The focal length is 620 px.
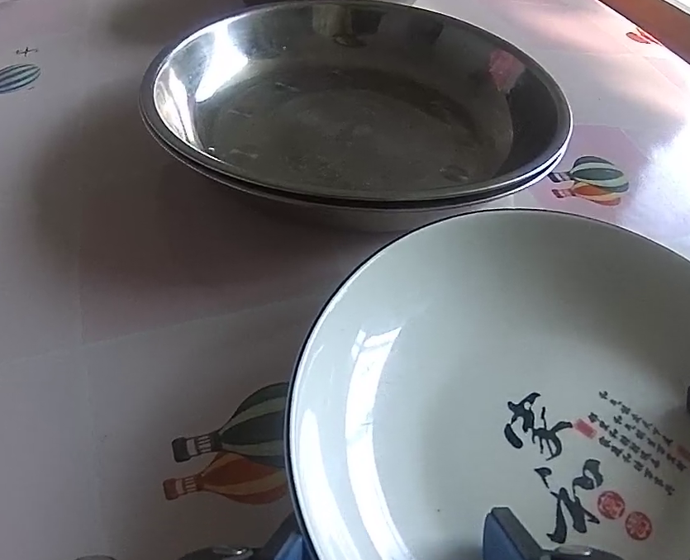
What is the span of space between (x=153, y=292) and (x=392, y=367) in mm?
98

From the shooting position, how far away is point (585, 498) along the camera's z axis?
17.0 centimetres

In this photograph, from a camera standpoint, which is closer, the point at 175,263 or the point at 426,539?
the point at 426,539

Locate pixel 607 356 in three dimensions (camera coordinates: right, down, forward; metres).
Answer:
(0.091, 0.025, 0.200)

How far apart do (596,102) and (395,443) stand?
300mm

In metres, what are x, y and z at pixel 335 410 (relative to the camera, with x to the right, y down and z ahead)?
(-0.003, 0.036, 0.166)

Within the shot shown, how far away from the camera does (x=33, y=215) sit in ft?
0.825

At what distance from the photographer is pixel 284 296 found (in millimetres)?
228

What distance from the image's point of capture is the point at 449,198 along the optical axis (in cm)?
21.6

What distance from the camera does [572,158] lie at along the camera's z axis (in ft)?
1.039

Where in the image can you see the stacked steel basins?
(355, 123)

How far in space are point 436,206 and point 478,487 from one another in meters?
0.099

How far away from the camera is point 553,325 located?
0.668 feet

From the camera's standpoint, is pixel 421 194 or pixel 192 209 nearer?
pixel 421 194

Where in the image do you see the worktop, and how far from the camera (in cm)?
[8,280], 22.5 cm

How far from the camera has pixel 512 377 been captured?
194mm

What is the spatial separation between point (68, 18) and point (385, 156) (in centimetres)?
29.9

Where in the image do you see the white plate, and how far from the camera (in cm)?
(521,396), 19.0 cm

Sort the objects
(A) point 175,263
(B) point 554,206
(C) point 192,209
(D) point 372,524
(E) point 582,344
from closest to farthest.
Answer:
(D) point 372,524 < (E) point 582,344 < (A) point 175,263 < (C) point 192,209 < (B) point 554,206

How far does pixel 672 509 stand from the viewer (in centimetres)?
16.7
